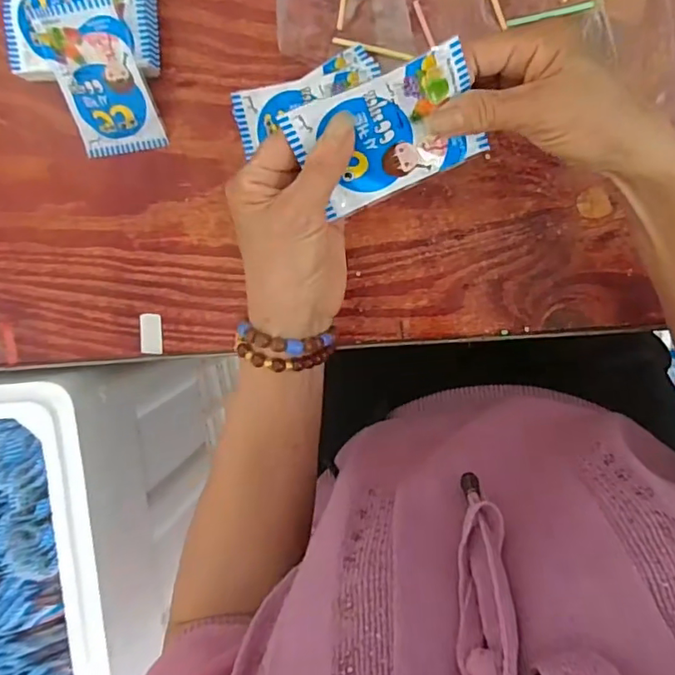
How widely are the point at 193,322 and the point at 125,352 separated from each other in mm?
64

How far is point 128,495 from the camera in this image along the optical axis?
532mm

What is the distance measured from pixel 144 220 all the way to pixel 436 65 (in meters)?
0.270

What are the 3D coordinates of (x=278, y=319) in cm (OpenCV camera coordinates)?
(-3.0, -1.3, 30.2)

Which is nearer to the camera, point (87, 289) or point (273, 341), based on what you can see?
point (273, 341)

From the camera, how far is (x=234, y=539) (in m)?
0.335

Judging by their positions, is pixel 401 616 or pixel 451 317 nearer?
pixel 401 616

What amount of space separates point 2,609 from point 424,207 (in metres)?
0.513

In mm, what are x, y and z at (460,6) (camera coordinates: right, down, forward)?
(88, -236, 352)

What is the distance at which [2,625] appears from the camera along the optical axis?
0.546 m

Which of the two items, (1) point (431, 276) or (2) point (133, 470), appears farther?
(2) point (133, 470)

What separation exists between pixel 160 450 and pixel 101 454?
0.282ft

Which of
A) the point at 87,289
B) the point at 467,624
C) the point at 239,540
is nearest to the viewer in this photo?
the point at 467,624

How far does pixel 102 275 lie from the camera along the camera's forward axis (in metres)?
0.448

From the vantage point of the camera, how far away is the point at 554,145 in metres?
0.262

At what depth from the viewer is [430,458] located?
0.329 meters

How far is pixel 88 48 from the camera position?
14.73 inches

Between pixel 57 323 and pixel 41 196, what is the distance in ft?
0.336

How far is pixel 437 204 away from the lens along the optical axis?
391mm

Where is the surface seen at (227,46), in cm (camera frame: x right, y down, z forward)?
(-8.1, -22.1, 39.5)

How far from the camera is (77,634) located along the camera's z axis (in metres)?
0.491

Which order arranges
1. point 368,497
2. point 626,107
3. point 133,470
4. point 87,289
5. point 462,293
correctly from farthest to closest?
point 133,470
point 87,289
point 462,293
point 368,497
point 626,107

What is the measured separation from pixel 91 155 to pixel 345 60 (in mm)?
211
